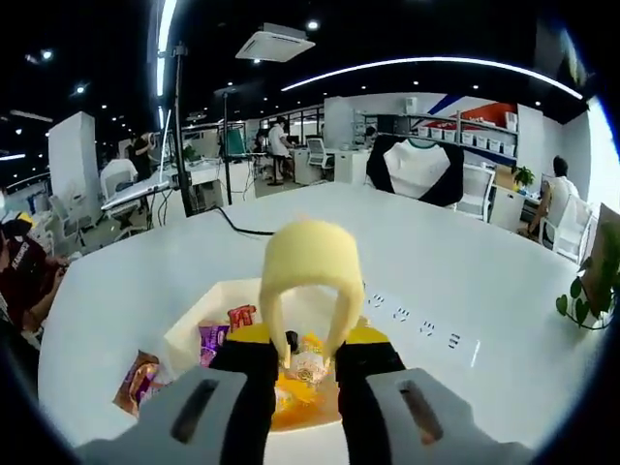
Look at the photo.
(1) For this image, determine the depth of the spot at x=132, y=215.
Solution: About 2.10 m.
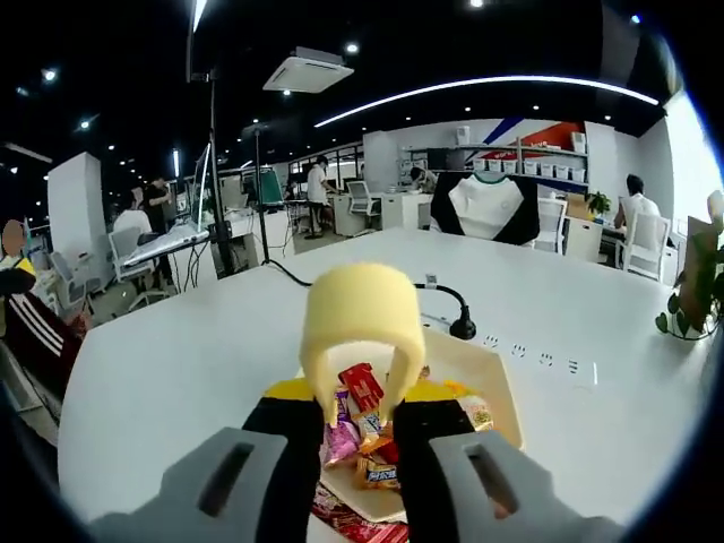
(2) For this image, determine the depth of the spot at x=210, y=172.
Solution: About 0.62 m.
